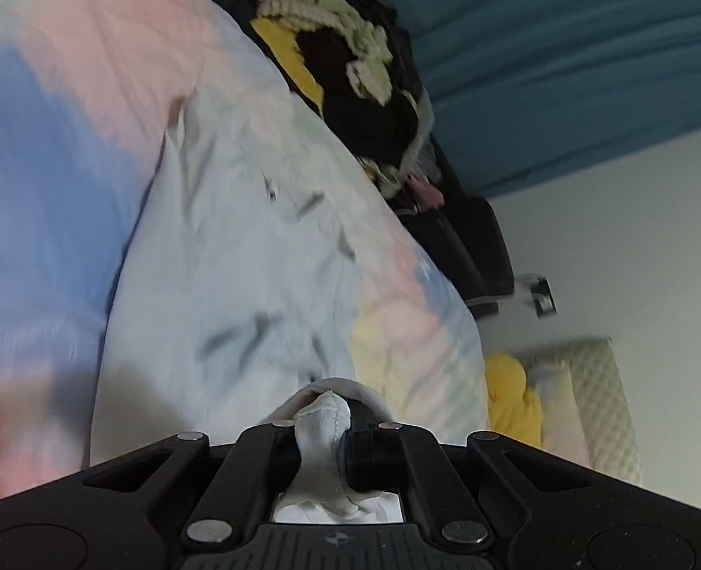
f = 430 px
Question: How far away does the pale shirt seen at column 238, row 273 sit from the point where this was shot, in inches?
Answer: 16.1

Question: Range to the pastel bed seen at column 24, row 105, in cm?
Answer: 23.8

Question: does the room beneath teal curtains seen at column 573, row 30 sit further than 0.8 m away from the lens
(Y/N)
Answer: Y

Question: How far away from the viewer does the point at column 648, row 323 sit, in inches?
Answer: 57.7

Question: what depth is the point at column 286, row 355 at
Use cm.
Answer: 42.0

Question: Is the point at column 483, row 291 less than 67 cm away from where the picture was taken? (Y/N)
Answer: N

